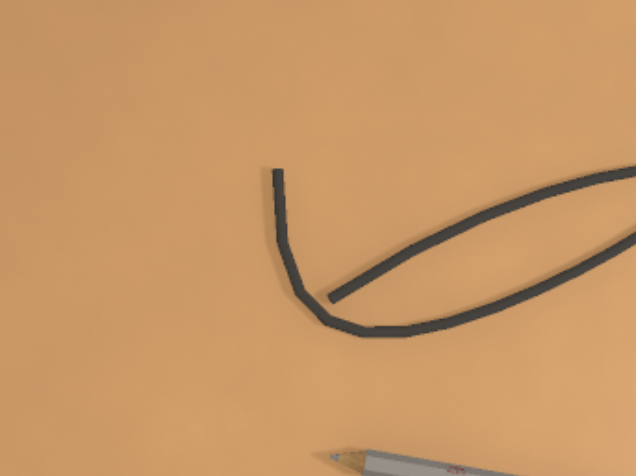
Estimate the true distance between the point at (208, 212) and the point at (330, 84). Give it in centimetres. Round it. -> 7cm.
Depth of the point at (208, 212) from the viewer, in centimetres? Round it. -> 37cm.
Can you tell how far the point at (407, 404) is from the camera, in centimetres? Round it. -> 36cm.
what depth is the point at (279, 341) at
Give it in centimetres. Round it. -> 36cm.
From this vantage point, how far off is the point at (330, 84), in centimetres? Round it. -> 38cm.
does the point at (625, 354) sit further than 20cm away from the lens -> Yes.
For this image, determine the depth of the point at (488, 75). Give it in centimetres. Round it. -> 39cm.
Estimate how far from the lens the point at (407, 226) is. Give it in centimetres. Round it. -> 37cm.
